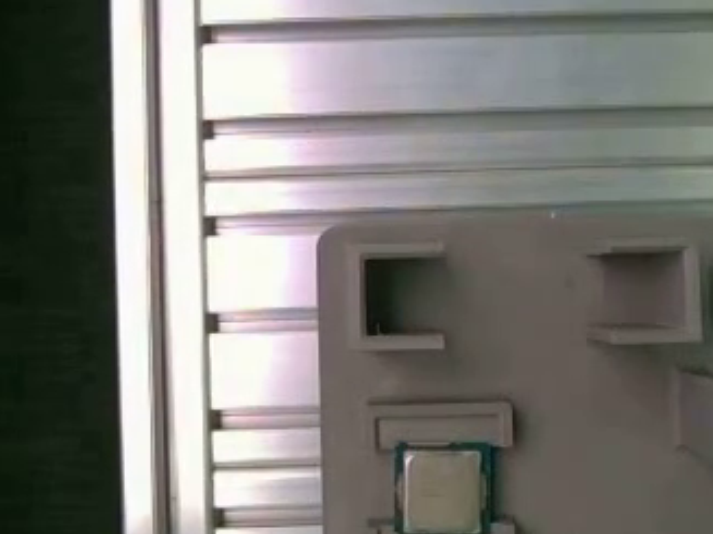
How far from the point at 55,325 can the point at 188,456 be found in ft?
3.05

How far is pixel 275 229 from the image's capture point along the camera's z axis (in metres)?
0.36

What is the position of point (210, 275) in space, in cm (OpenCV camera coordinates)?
(-6.0, 0.3, 35.8)

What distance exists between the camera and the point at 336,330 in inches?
13.80

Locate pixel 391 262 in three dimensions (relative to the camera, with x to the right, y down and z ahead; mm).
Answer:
(14, -2, 349)

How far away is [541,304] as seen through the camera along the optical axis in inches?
13.71

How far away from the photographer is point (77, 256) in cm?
121.8

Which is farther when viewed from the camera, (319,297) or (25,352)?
(25,352)

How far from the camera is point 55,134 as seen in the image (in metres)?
1.22

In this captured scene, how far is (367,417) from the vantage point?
1.110 feet

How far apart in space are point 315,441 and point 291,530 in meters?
0.04

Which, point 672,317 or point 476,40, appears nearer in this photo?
point 672,317

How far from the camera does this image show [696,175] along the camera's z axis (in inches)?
13.94

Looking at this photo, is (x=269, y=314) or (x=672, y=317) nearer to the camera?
(x=672, y=317)

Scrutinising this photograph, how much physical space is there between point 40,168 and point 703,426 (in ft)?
3.57

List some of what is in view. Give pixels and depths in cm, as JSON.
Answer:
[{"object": "cpu", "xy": [443, 489], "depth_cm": 33.4}]

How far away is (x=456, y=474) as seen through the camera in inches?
13.15

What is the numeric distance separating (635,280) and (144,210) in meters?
0.20
